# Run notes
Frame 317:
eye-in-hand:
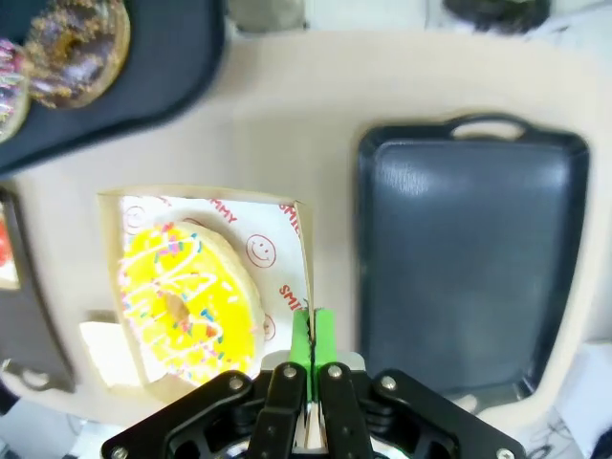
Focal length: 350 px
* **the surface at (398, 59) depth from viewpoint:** 313 mm
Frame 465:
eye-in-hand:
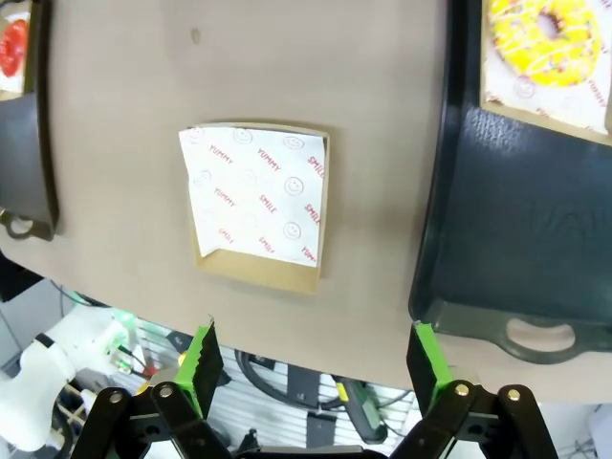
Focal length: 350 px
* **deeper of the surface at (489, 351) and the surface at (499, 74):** The surface at (489, 351)
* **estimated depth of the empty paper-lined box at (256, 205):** 327 mm
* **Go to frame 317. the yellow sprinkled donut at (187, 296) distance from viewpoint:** 164 mm
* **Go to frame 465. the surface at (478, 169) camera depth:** 252 mm
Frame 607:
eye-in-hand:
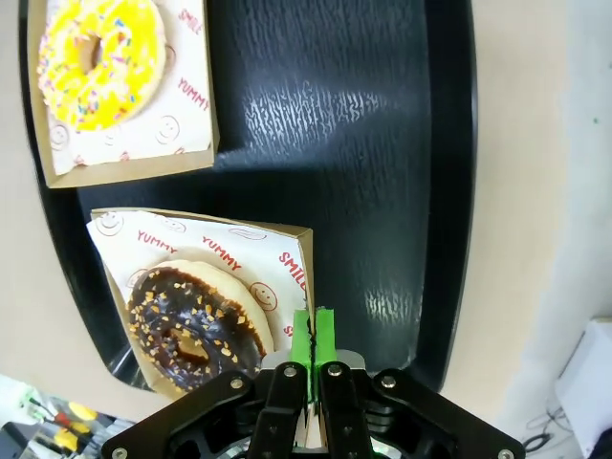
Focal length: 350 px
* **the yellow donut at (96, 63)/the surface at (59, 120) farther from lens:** The surface at (59, 120)
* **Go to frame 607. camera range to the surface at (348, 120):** 186 mm
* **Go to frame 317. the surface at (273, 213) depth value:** 152 mm
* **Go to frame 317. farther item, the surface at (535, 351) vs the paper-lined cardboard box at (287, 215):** The surface at (535, 351)
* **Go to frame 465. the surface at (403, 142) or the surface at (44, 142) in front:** The surface at (403, 142)
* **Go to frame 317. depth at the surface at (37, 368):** 505 mm
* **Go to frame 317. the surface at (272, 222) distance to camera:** 153 mm
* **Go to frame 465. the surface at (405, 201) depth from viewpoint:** 285 mm
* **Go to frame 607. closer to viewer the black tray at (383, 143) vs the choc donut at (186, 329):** The choc donut
